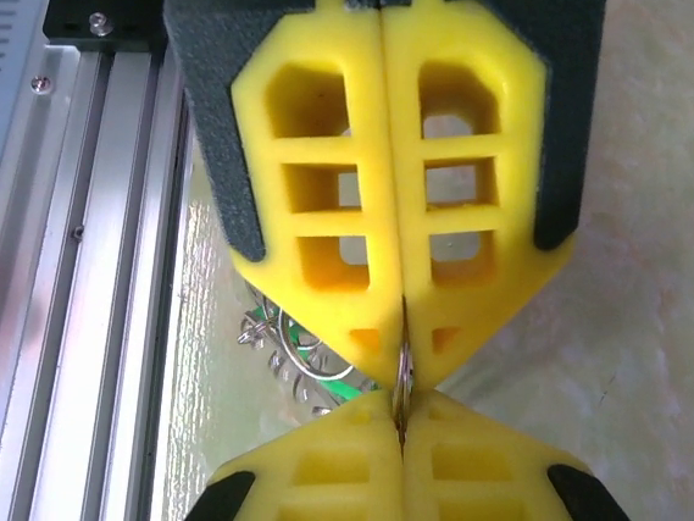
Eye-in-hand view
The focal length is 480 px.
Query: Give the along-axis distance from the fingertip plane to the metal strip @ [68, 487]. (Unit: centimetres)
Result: 7.5 centimetres
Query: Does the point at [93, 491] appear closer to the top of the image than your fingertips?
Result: no
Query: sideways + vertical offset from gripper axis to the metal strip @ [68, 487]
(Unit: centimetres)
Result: 14.8 centimetres left, 12.3 centimetres down
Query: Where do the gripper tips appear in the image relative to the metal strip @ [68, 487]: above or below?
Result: above
